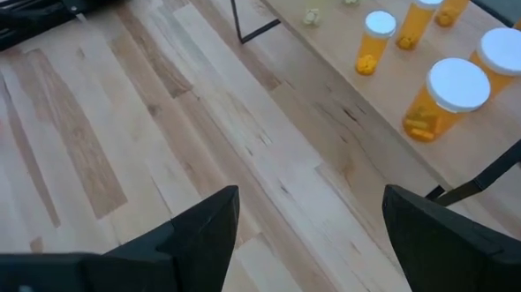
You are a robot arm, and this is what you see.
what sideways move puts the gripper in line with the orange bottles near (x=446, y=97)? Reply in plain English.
In the left-right direction, the orange bottles near (x=446, y=97) is displaced from the claw by 10.7 centimetres to the right.
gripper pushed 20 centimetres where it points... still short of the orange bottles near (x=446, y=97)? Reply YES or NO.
NO.
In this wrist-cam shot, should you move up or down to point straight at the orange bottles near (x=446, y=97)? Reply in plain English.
In my own camera frame, to point at the orange bottles near (x=446, y=97) I have to go up.
